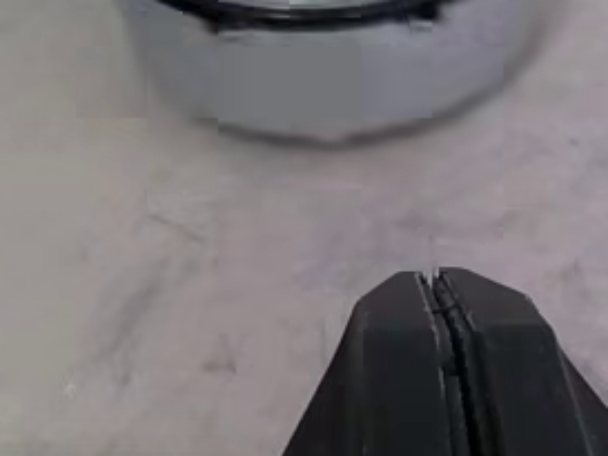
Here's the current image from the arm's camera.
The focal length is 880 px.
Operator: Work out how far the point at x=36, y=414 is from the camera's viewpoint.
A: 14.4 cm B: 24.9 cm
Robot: A
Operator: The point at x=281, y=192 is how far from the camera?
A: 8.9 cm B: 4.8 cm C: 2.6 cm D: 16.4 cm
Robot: D
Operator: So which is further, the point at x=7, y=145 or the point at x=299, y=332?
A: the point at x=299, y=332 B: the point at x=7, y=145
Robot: B
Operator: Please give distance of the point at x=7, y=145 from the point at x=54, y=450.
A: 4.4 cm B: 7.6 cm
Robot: B
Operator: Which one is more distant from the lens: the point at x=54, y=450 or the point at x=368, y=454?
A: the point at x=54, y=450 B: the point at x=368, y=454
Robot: A
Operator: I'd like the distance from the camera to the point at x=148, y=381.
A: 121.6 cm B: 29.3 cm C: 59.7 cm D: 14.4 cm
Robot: D
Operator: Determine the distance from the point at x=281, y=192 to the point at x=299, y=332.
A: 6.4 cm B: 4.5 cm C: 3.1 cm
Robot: C
